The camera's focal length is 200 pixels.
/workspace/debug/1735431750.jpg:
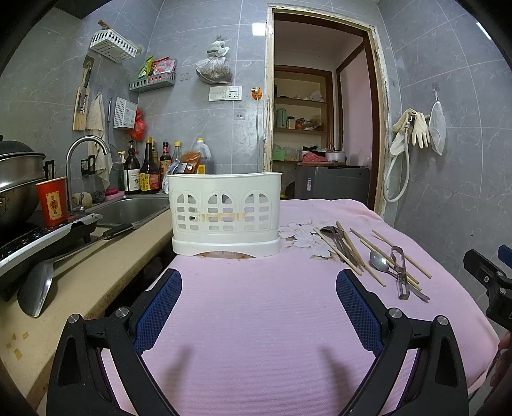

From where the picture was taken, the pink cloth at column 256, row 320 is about 17.0 centimeters away.
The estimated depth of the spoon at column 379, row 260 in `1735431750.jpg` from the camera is 26.1 centimeters.
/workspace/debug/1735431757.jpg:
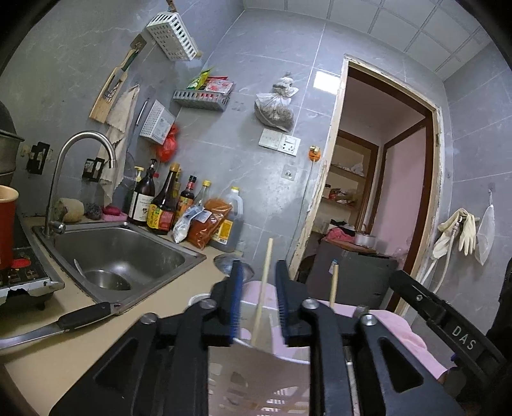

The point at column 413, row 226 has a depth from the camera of 107.4 centimeters.
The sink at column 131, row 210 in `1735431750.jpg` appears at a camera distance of 73.5 centimeters.
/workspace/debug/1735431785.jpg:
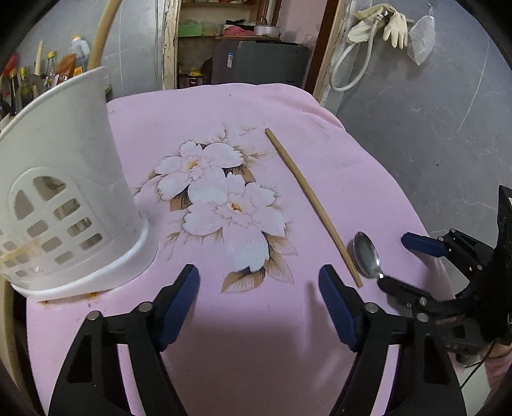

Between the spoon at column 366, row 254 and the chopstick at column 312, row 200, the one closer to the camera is the spoon.
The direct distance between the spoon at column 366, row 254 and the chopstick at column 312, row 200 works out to 7.5 centimeters.
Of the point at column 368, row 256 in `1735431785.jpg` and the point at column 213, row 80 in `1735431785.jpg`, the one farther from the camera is the point at column 213, row 80 in `1735431785.jpg`.
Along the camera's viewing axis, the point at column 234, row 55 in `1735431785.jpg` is 83.6 centimeters out.
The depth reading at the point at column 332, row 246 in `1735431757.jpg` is 137.0 centimeters.
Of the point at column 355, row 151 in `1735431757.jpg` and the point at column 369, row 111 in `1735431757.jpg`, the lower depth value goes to the point at column 369, row 111 in `1735431757.jpg`.
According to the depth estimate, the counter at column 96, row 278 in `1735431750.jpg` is 19.5 centimeters from the camera.
